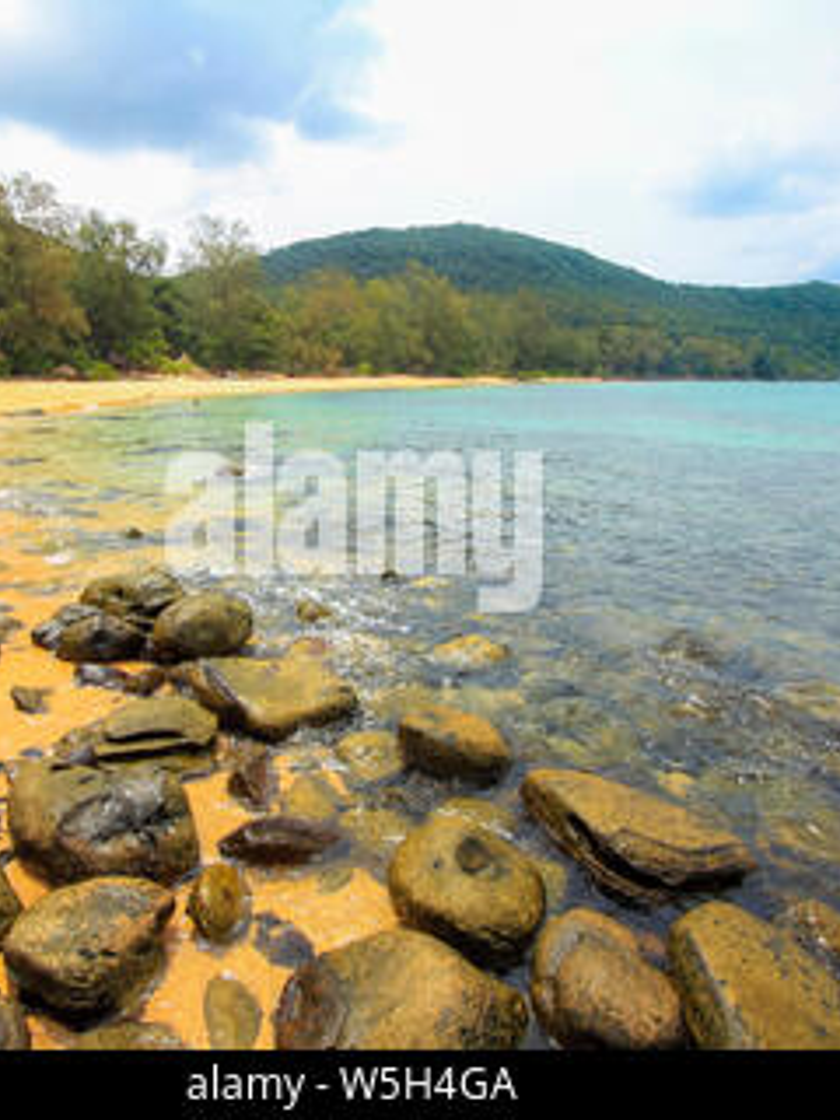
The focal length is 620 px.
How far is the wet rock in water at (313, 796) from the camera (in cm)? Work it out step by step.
Opposite edges: (280, 801), (346, 801)
Physical size: about 40.4 cm
Apparent size = 346 - 280 = 66 px
Depth = focal length * physical size / apparent size = 620 * 40.4 / 66 = 379.5 cm
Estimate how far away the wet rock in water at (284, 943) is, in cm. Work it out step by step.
Opposite edges: (255, 917), (311, 957)
Physical size: about 30.8 cm
Apparent size = sqrt((311 - 255)^2 + (957 - 917)^2) = 69 px
Depth = focal length * physical size / apparent size = 620 * 30.8 / 69 = 276.8 cm
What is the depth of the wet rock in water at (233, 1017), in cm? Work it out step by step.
Opposite edges: (231, 977), (231, 1049)
Physical size: about 28.0 cm
Apparent size = 1049 - 977 = 72 px
Depth = focal length * physical size / apparent size = 620 * 28.0 / 72 = 241.1 cm
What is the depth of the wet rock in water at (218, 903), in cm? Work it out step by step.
Opposite edges: (218, 862), (218, 944)
Physical size: about 37.6 cm
Apparent size = 944 - 862 = 82 px
Depth = focal length * physical size / apparent size = 620 * 37.6 / 82 = 284.3 cm
